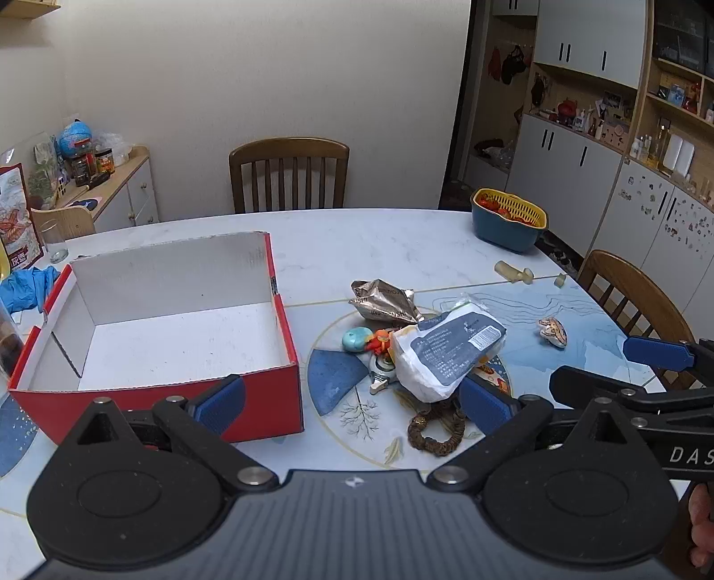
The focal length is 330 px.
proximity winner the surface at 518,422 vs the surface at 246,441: the surface at 518,422
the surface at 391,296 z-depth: 41.8 centimetres
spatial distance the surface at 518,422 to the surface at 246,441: 28.1 centimetres
